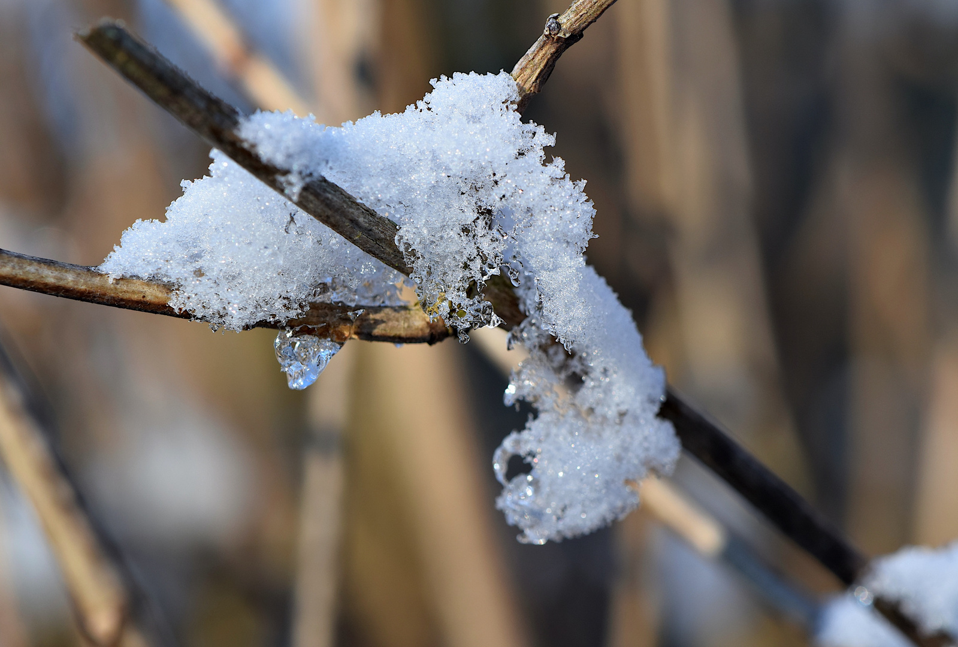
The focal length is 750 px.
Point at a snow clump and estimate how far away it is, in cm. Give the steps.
Position in the image: (451, 254)
Edges: (217, 158), (676, 441)
Apparent size = sqrt((676 - 217)**2 + (441 - 158)**2) = 539 px
True size ~ 5.0 cm
Distance from the camera = focal length * true size / apparent size = 750 * 5.0 / 539 = 7.0 cm
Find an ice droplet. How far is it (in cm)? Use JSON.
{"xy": [303, 357], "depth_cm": 7.7}
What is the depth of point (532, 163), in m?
0.070
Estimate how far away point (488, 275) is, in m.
0.069
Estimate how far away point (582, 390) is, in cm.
8.4
